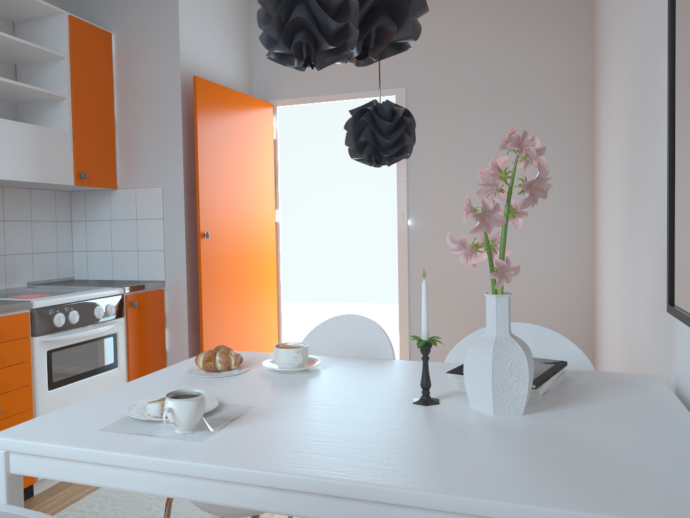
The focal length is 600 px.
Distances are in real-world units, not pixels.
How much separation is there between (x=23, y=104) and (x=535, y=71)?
9.81 feet

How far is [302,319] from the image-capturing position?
1486cm

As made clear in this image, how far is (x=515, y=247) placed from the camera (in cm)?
373

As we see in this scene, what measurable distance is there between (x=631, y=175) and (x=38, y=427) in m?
1.97

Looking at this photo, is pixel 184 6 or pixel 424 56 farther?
pixel 424 56

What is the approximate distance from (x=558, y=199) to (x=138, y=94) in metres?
2.59

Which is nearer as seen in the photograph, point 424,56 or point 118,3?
point 118,3

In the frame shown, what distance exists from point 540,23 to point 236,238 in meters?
2.28

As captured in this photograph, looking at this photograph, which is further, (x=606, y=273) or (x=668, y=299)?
(x=606, y=273)

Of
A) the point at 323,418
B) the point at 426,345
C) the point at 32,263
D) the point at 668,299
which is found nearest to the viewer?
the point at 323,418

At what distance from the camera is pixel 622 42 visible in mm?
2284

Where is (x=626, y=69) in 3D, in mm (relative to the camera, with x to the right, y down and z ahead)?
(1104, -675, 2203)

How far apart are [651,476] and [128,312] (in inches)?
109

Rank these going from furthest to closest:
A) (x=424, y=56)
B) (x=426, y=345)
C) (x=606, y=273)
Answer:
(x=424, y=56) → (x=606, y=273) → (x=426, y=345)

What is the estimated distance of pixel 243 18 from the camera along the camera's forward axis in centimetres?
416

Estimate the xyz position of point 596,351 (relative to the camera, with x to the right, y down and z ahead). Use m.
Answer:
(1.54, 0.56, 3.41)

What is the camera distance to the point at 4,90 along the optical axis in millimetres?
3016

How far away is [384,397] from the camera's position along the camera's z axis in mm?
1335

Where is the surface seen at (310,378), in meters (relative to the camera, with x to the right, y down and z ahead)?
(-0.04, 0.32, 1.52)

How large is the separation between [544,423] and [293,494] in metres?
0.51

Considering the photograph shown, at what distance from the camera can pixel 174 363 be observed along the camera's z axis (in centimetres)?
352

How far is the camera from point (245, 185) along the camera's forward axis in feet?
12.6

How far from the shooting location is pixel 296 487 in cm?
92
